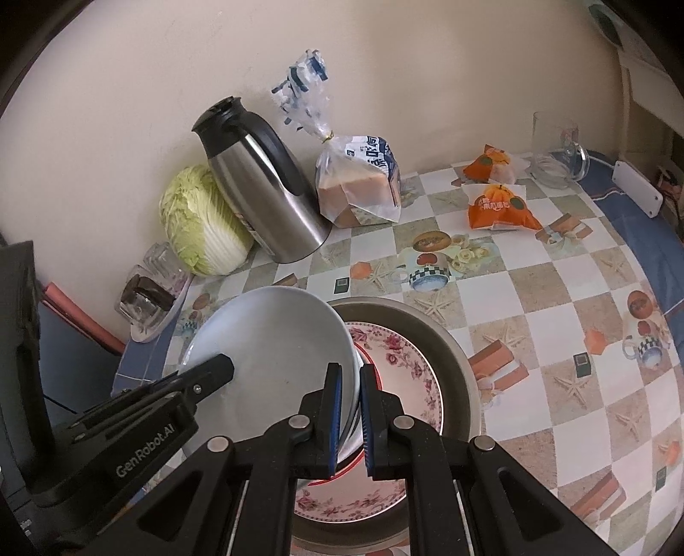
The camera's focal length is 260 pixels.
How far does the camera sit from the spot at (368, 113)? 365 mm
Give the 3D distance separating the spot at (213, 430) and the spot at (338, 171). 332 mm
Say the depth of the spot at (338, 286). 357 mm
